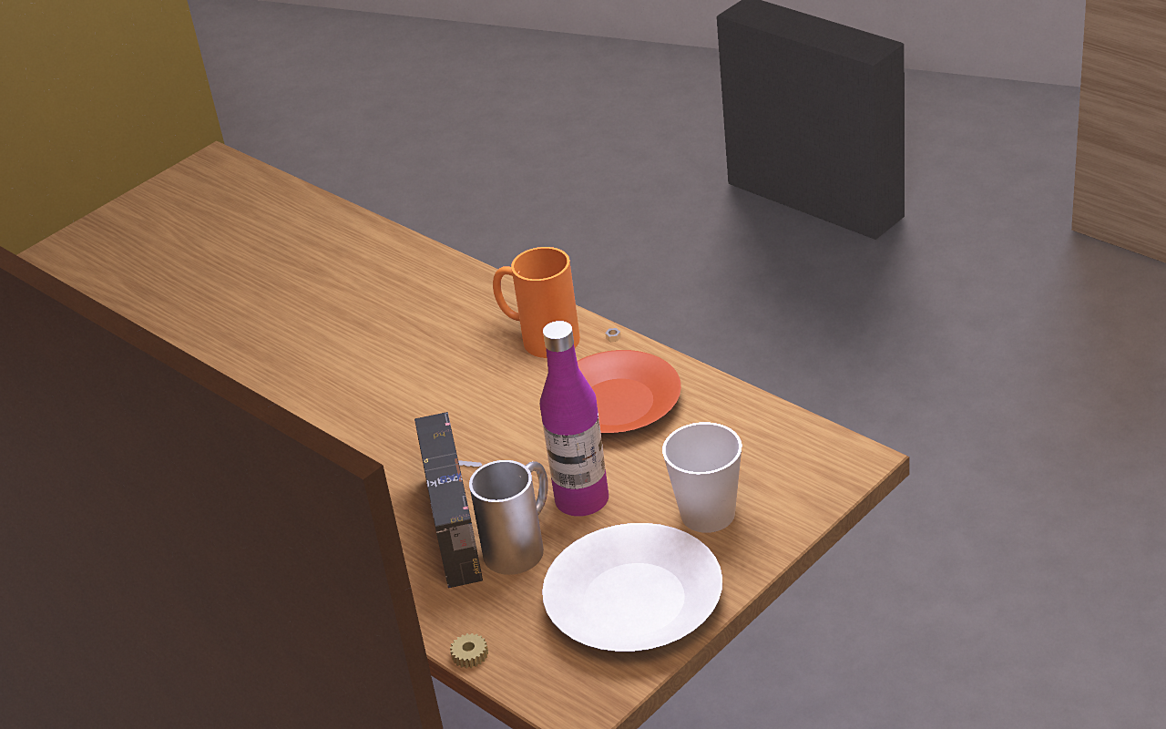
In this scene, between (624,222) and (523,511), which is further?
(624,222)

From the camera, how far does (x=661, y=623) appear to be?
1879 mm

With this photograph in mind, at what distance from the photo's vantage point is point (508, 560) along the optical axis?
1.95 m

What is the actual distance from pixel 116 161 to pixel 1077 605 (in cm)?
168.7

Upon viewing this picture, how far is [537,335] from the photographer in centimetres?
223.6

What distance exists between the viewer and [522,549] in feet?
6.39

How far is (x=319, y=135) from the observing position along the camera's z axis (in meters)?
4.58

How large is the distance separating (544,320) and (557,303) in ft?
0.09

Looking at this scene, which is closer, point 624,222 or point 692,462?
point 692,462

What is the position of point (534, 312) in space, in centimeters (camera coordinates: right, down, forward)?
(-5.8, -6.2, 221.5)

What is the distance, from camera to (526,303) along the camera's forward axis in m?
2.21

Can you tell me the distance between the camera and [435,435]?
2.02 m

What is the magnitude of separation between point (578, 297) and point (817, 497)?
6.402 feet

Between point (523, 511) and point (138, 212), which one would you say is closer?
point (523, 511)

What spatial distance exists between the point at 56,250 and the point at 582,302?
1522 millimetres

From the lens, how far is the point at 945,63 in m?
4.48

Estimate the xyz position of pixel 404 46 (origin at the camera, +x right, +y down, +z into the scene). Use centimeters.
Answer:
(-46.8, -83.7, 490.0)
